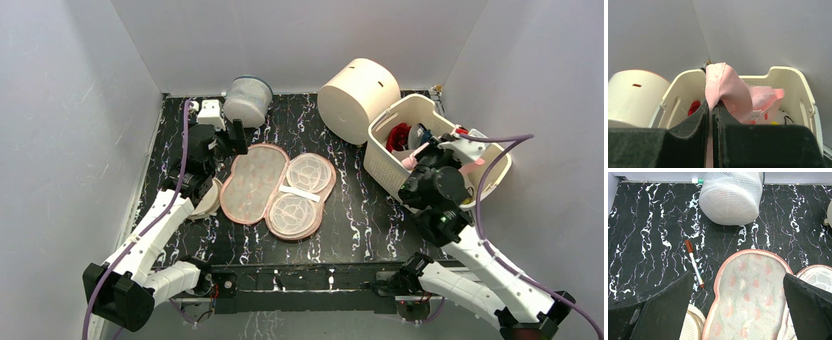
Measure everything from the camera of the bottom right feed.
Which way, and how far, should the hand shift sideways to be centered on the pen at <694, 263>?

Left: 11.7 cm.

